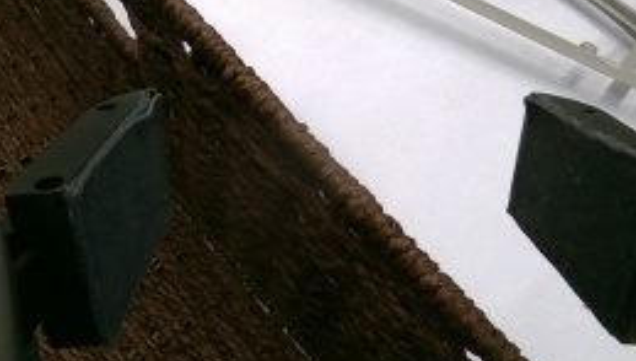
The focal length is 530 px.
<question>Is it the case that the spot at (178, 20) is closer to the camera than the spot at (457, 52)?</question>
<answer>Yep</answer>
<question>Camera distance of the spot at (406, 217)?</question>
<answer>Roughly 10.2 in</answer>
<question>As seen in the photo, which lies farther from the camera: the spot at (268, 97) or the spot at (477, 182)?</question>
<answer>The spot at (477, 182)</answer>
<question>is the camera less than 10 in away from the spot at (455, 305)</question>
<answer>Yep</answer>
<question>Distance, the spot at (457, 52) to the spot at (406, 217)?</question>
<answer>Roughly 4.6 in</answer>
